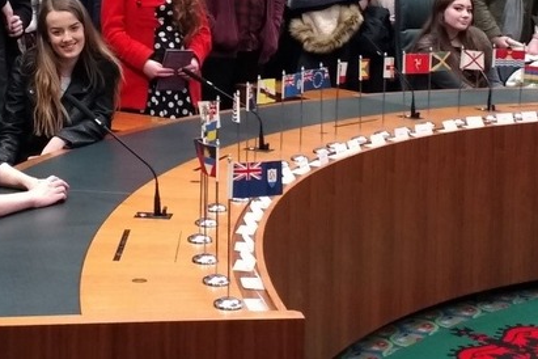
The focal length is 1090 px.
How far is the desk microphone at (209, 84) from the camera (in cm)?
371.7
